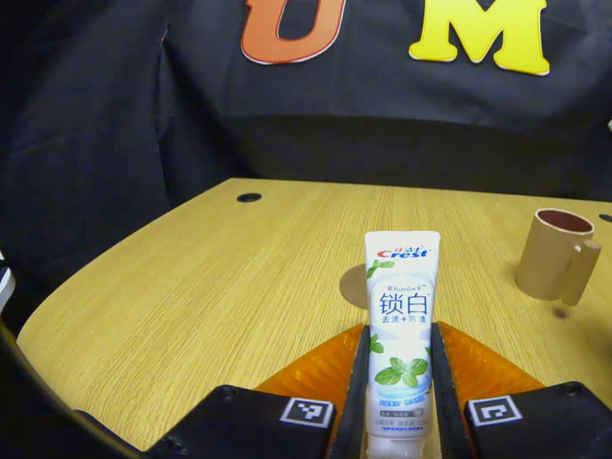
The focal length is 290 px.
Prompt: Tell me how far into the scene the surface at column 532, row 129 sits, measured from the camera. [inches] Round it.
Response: 18

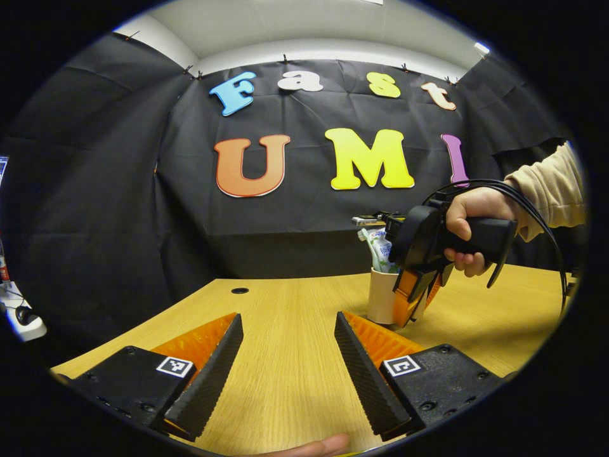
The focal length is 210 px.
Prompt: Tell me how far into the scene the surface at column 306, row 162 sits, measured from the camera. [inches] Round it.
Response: 28

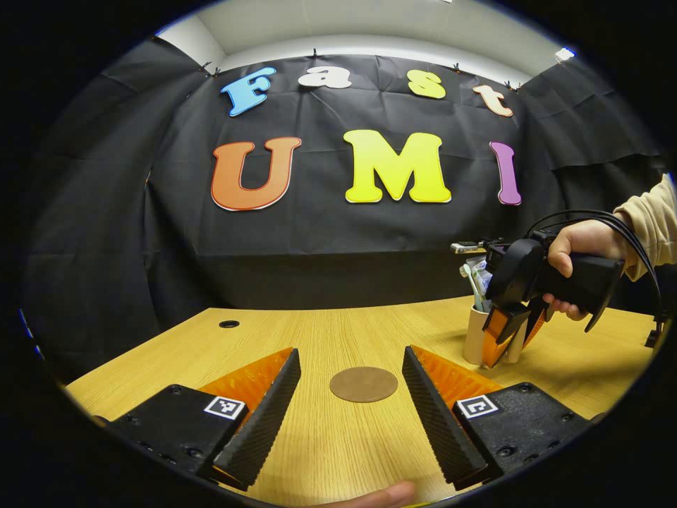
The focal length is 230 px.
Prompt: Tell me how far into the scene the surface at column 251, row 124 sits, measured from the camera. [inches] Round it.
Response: 25

